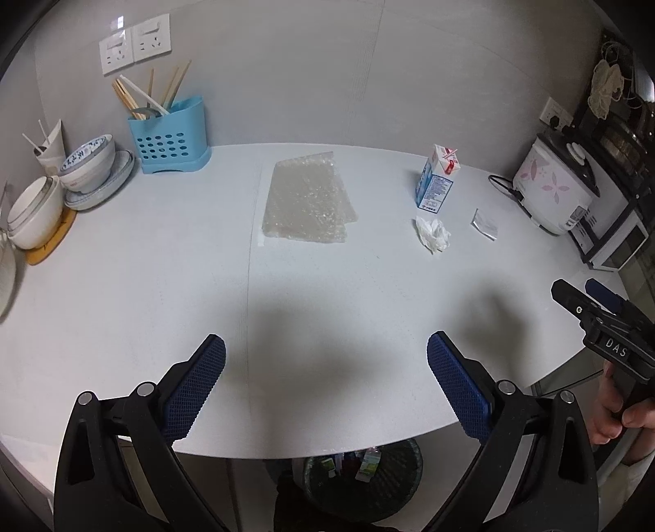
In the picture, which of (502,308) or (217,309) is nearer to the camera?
(217,309)

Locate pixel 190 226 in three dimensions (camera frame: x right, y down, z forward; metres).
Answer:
(-0.205, -0.066, 0.342)

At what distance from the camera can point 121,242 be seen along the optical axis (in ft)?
1.011

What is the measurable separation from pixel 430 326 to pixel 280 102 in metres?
0.476

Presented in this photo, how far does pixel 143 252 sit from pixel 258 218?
0.189 meters

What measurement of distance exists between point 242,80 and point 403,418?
587 mm

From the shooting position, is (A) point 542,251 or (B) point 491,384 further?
(A) point 542,251

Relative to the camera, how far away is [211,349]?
0.092 metres

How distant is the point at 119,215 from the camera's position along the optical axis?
33.7 cm

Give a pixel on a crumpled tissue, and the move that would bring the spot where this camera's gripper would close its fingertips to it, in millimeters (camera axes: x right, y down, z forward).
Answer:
(433, 233), offset (168, -90, 235)

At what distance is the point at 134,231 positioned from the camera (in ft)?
1.061

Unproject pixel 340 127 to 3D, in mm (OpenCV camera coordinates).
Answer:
(32, -305, 480)

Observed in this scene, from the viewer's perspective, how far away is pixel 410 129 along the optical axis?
0.491 meters

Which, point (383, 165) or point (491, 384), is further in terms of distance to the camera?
point (383, 165)

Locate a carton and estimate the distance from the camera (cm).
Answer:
(437, 180), 37.4 cm

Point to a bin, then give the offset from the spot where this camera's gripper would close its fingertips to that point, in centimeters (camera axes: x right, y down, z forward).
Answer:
[364,475], offset (12.1, 59.2, 44.1)

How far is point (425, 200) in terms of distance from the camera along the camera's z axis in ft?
1.356

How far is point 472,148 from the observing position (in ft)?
1.737

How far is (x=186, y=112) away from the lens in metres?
0.321

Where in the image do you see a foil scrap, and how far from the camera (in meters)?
(485, 224), 0.436 meters

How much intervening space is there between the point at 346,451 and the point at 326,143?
1.826ft
